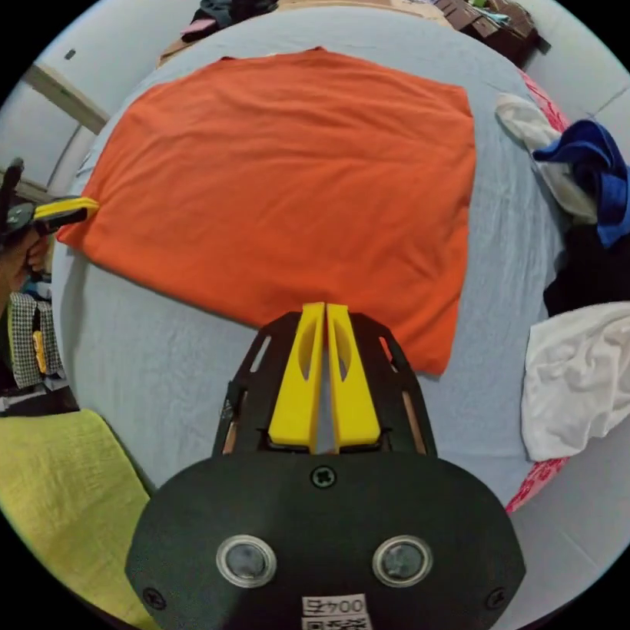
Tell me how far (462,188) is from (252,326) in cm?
29.7

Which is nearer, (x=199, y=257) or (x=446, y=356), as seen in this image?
(x=446, y=356)

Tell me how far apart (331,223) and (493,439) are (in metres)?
0.35

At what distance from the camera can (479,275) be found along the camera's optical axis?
205 millimetres

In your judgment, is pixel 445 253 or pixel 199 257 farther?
pixel 199 257

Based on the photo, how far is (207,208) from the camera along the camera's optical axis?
9.21 inches

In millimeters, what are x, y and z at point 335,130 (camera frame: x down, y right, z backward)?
(-229, 22, -208)

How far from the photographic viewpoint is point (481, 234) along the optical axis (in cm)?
20.4

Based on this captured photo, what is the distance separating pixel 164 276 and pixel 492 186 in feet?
1.52

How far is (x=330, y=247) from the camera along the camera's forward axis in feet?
0.71

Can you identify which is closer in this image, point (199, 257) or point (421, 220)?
point (421, 220)

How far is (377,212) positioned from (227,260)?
0.577ft

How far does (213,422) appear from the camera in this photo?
0.23 m

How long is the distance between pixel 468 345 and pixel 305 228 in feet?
0.75

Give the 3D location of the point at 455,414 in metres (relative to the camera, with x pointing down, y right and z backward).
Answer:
(0.122, 0.171, -0.209)

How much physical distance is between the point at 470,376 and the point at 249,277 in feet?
0.93

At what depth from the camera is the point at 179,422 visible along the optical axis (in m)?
0.24

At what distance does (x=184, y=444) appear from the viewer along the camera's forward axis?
0.790 ft

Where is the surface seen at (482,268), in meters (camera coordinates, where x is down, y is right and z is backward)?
(-0.056, 0.199, -0.204)

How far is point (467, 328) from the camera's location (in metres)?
0.21

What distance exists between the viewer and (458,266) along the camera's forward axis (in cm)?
19.7
